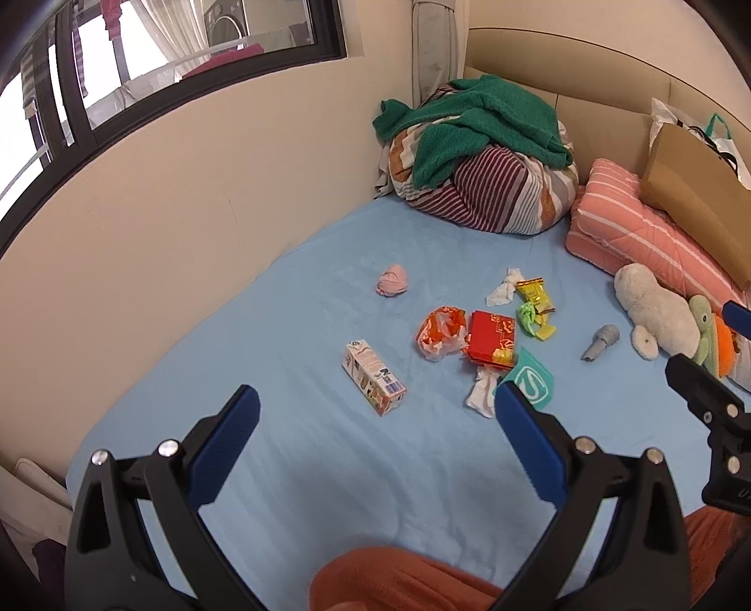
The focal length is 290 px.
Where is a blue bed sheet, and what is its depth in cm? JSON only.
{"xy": [327, 478], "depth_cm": 37.2}
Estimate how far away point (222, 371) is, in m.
0.524
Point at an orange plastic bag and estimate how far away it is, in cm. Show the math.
Position in the image: (441, 333)
Edges: (433, 311), (451, 352)
Apparent size = sqrt((451 - 433)**2 + (352 - 311)**2) = 45 px
True size ~ 7.7 cm
Depth = focal length * true size / apparent size = 290 * 7.7 / 45 = 49.6 cm
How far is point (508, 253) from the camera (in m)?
0.664
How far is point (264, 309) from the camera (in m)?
0.630
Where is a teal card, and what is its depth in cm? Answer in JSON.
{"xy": [530, 376], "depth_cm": 39.2}
